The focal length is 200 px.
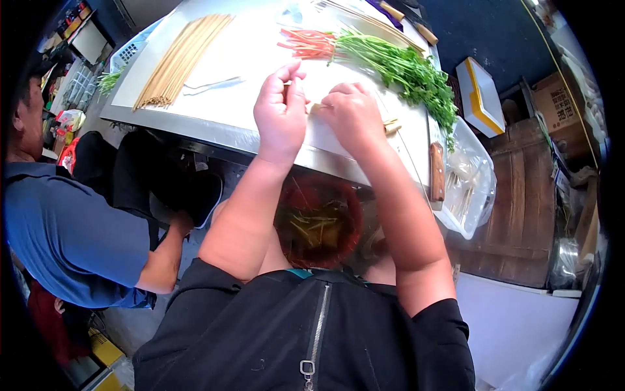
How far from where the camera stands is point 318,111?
12.45 inches

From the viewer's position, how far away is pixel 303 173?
589 millimetres

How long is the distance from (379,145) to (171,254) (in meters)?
0.44

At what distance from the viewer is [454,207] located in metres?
0.57

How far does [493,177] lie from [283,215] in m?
0.69

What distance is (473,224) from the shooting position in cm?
49.9

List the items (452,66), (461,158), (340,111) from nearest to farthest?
(340,111) < (461,158) < (452,66)

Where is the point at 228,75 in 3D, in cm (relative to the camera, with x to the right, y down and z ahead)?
(-16.0, -22.3, 32.4)

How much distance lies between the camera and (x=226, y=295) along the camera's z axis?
226 millimetres

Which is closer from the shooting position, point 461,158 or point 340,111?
point 340,111

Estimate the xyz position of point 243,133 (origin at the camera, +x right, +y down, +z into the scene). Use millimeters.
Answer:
(-112, -94, 317)

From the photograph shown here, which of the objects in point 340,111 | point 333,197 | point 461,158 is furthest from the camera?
point 333,197

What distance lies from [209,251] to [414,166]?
0.38 meters

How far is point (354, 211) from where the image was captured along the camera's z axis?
0.60m

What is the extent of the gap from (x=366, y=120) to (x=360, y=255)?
2.265ft

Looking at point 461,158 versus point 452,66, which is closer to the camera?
point 461,158

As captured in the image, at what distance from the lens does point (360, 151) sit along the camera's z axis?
26.1 centimetres

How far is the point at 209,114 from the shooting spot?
31.2cm

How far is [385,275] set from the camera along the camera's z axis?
444 millimetres

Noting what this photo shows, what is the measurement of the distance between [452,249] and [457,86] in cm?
83.1

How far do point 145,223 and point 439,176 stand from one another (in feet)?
1.82

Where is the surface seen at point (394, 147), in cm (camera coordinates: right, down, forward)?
(16.5, -8.1, 35.6)
